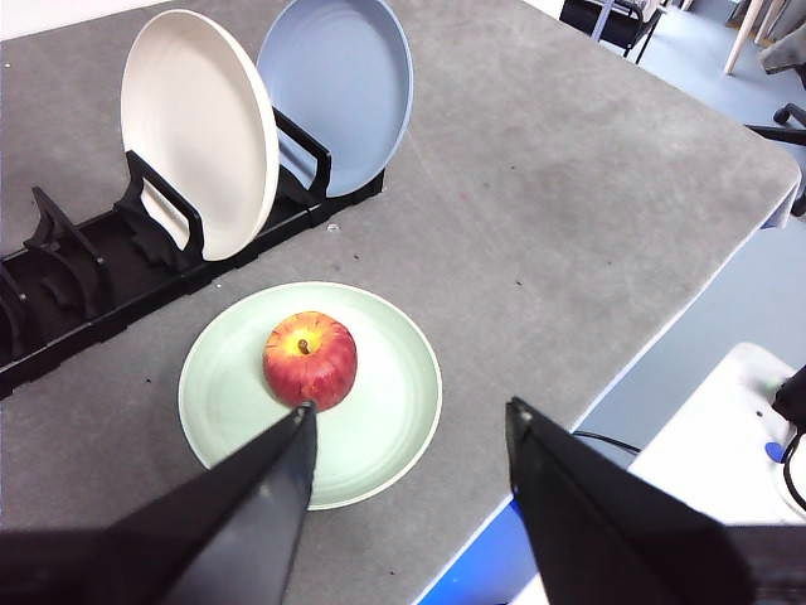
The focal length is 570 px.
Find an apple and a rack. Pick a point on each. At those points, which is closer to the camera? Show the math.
Apple: at (310, 359), depth ≈ 41.9 cm
Rack: at (74, 282), depth ≈ 47.7 cm
Compare the depths: 41.9 < 47.7
Closer: apple
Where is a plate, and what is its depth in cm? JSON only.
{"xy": [384, 429], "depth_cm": 45.1}
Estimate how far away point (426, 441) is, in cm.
43.5
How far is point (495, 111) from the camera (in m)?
0.759
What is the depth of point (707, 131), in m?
0.803
